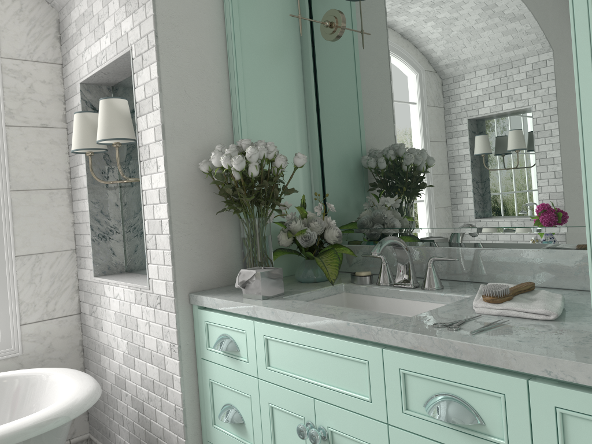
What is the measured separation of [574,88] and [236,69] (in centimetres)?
139

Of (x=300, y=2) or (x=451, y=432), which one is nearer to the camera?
(x=451, y=432)

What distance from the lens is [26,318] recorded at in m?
2.88

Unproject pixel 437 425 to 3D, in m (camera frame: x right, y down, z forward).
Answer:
(0.36, 0.57, 1.30)

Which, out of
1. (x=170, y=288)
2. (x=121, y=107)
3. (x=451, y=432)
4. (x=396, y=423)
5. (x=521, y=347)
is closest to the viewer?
(x=521, y=347)

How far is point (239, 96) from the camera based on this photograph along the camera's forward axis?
7.75 feet

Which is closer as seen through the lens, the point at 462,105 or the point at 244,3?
the point at 462,105

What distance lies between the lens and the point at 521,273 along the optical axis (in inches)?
72.1

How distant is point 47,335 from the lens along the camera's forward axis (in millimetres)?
2945

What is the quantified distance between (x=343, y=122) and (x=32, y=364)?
7.20 ft

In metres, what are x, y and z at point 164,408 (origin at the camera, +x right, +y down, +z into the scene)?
(-0.59, 0.93, 2.29)

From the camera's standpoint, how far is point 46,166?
9.80 feet

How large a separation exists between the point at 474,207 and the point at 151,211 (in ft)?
4.49

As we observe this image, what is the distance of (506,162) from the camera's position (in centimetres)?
186

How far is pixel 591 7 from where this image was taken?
4.05ft

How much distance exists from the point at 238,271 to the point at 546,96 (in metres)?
1.46

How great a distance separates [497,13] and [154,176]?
1.51 m

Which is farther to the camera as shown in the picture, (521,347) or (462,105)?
(462,105)

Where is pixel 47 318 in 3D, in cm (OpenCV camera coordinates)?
(-143, 68, 295)

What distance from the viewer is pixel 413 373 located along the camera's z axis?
134 centimetres

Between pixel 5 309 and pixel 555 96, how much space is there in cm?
286

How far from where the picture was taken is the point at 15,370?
8.44ft

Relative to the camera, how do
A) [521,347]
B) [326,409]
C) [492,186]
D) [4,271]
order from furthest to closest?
[4,271], [492,186], [326,409], [521,347]
